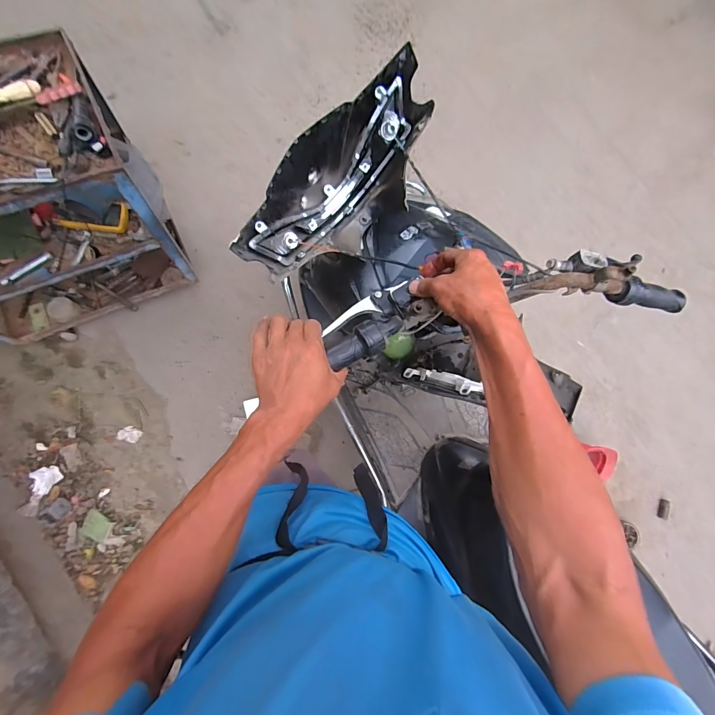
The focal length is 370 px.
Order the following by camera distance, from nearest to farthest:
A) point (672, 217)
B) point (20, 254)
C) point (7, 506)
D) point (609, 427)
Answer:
1. point (20, 254)
2. point (7, 506)
3. point (609, 427)
4. point (672, 217)

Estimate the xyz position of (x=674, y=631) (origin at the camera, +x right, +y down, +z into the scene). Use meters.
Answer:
(0.599, 0.518, 0.709)

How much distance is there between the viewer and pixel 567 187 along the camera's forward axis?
5.902 ft

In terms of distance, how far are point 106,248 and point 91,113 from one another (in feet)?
1.24

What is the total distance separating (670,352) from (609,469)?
66.0 centimetres

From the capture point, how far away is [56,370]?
139.7cm

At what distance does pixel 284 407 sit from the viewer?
1.352 ft

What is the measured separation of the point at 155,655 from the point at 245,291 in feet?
4.71

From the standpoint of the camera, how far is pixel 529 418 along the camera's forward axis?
339 millimetres

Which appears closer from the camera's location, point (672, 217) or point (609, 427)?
point (609, 427)

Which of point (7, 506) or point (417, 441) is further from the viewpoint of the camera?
point (7, 506)

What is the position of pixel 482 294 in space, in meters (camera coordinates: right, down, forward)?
(0.130, -0.065, 0.387)

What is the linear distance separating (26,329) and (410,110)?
1.51 m

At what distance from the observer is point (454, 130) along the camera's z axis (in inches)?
65.09

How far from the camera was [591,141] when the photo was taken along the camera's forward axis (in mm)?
1767

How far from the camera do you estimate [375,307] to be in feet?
1.66

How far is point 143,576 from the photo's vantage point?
0.32m

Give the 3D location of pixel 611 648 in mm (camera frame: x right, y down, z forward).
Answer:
(174, 199, 257)

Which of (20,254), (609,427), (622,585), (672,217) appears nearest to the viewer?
(622,585)

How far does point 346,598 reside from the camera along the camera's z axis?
12.19 inches

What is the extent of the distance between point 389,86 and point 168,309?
1131 millimetres

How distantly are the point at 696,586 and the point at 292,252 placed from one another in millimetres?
2051

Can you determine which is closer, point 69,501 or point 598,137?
point 69,501
